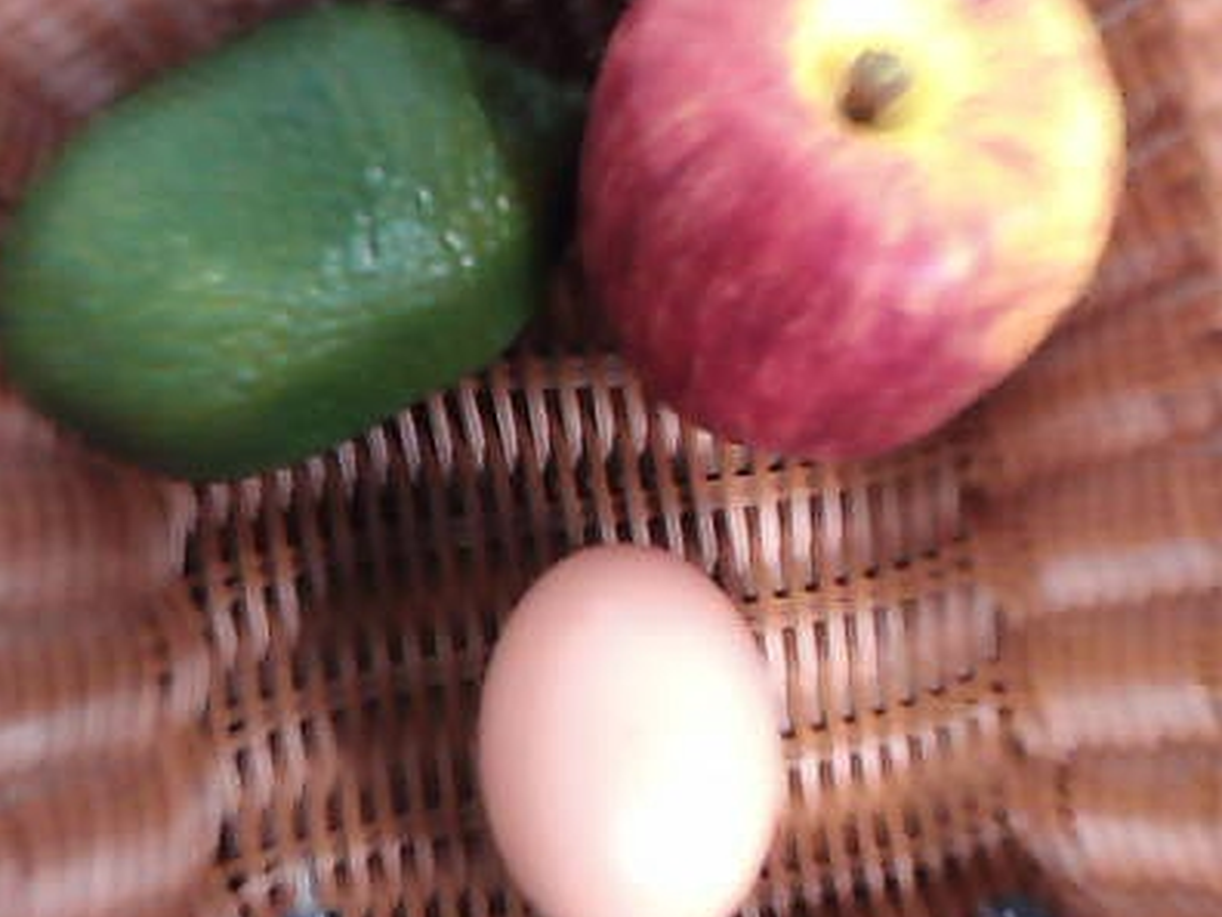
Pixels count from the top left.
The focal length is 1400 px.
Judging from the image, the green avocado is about 8.7cm long.
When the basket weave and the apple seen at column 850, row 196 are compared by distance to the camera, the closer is the apple.
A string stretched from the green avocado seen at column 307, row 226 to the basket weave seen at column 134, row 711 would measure 7.8cm.
